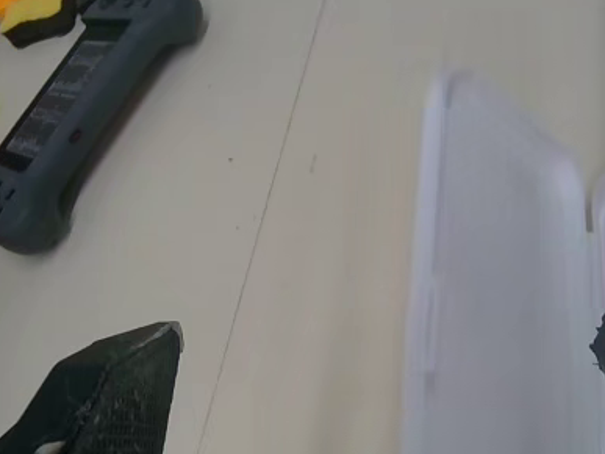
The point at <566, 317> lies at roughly 9.8 in from the camera.
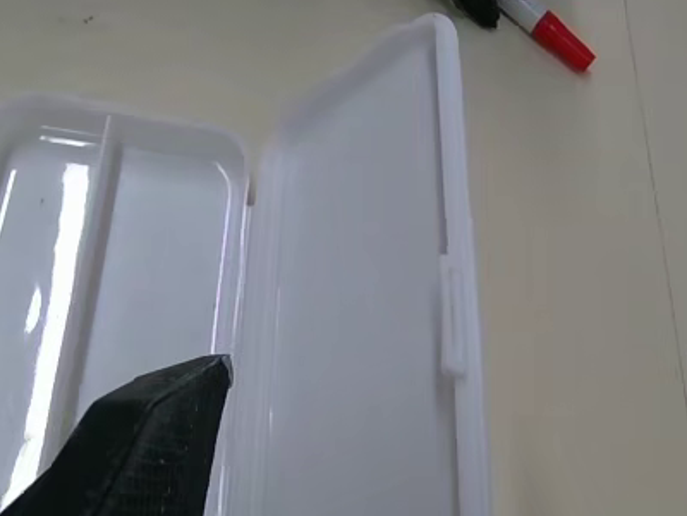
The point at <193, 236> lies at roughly 10.3 in from the camera.
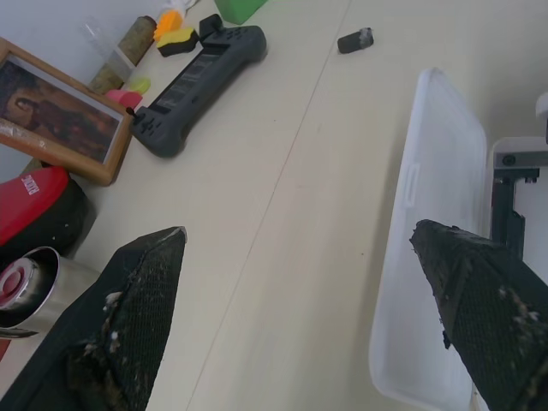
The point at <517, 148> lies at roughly 11.3 in from the camera.
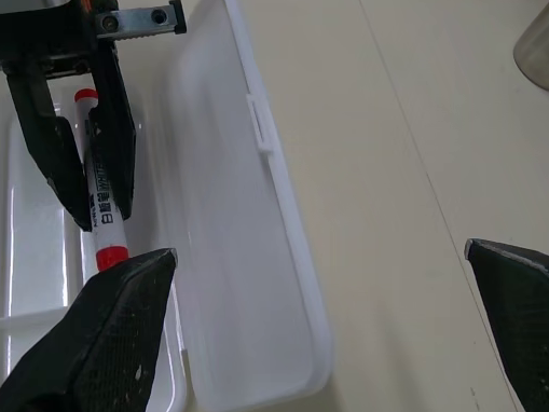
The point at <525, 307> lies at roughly 3.0 in from the camera.
